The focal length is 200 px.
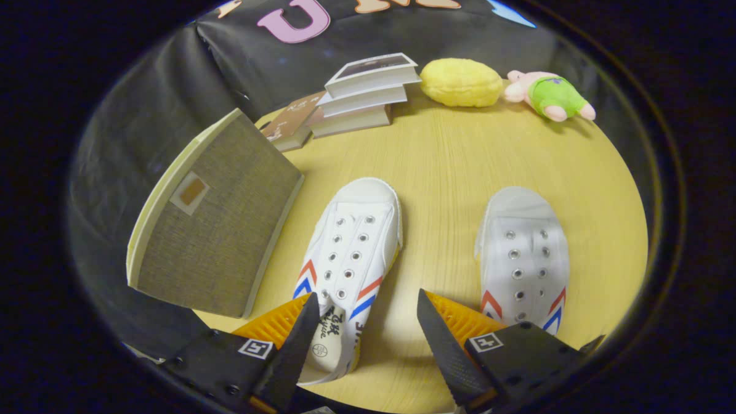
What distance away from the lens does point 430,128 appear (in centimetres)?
31.2

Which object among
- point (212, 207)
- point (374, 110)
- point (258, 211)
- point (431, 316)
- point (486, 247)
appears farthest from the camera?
point (374, 110)

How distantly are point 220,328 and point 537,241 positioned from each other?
0.442 meters

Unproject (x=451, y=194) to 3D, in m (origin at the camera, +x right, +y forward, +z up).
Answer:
(0.101, 0.232, 0.018)

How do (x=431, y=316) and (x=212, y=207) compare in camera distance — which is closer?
(x=431, y=316)

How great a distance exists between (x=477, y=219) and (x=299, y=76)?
90.1 centimetres

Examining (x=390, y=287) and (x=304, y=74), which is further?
(x=304, y=74)

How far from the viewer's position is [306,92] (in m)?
0.726

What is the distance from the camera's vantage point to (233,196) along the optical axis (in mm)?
206

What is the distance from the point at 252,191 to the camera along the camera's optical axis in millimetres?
235

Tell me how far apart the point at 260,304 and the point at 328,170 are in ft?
0.857

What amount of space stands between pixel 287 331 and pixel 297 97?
0.975 metres

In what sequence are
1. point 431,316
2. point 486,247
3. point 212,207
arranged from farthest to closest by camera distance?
point 212,207 → point 486,247 → point 431,316

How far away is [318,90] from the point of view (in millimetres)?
715

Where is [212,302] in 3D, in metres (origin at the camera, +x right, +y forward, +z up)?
(-0.189, 0.163, -0.128)

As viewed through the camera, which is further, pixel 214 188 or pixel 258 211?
pixel 258 211

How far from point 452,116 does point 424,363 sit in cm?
42.0

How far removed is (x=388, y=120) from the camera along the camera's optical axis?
1.115 feet

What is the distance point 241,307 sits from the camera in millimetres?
205

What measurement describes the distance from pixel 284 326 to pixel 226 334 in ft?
0.116

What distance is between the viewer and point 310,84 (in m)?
0.687

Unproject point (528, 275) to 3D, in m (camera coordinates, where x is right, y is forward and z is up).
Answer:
(0.119, 0.106, -0.055)

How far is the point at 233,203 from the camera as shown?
0.675 ft
